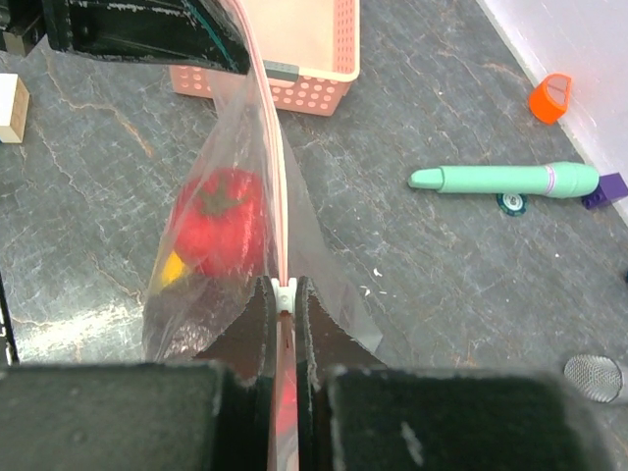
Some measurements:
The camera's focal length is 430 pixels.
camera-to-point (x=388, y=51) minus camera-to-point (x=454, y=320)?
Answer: 122 mm
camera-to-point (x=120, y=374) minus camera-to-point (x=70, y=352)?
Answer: -336 mm
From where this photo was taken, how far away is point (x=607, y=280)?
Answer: 523 mm
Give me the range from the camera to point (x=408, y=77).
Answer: 574 mm
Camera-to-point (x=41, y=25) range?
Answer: 167 mm
